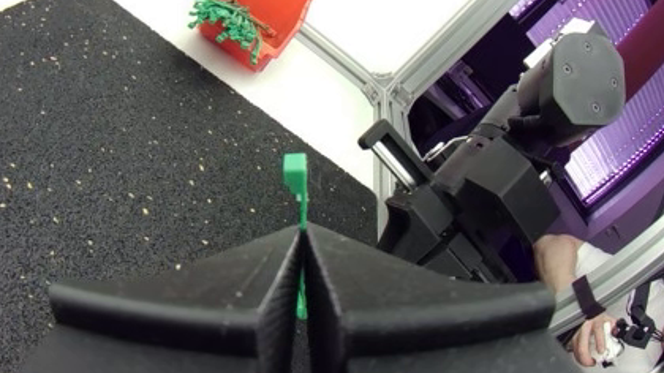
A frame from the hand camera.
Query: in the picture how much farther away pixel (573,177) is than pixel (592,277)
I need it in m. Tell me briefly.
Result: Approximately 2.887 m.
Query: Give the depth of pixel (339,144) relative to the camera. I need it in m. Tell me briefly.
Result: Close to 0.618 m.
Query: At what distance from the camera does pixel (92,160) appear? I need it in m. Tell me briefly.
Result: 0.277 m.
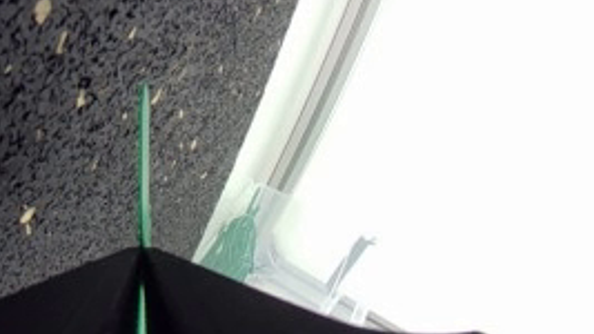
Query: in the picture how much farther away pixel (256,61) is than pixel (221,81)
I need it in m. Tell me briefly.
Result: Approximately 0.040 m.
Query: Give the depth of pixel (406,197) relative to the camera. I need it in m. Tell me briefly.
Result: Close to 0.758 m.
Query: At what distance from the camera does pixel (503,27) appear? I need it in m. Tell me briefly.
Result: 0.603 m.
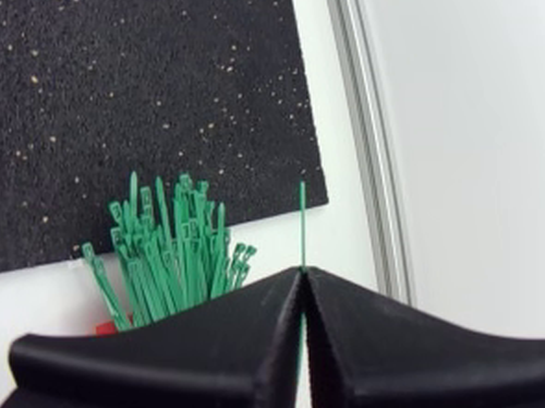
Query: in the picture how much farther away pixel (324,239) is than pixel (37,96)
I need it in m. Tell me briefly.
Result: Approximately 0.205 m.
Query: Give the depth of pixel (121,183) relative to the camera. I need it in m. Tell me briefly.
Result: Close to 0.378 m.
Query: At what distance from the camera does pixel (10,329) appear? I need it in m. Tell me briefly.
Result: 0.315 m.
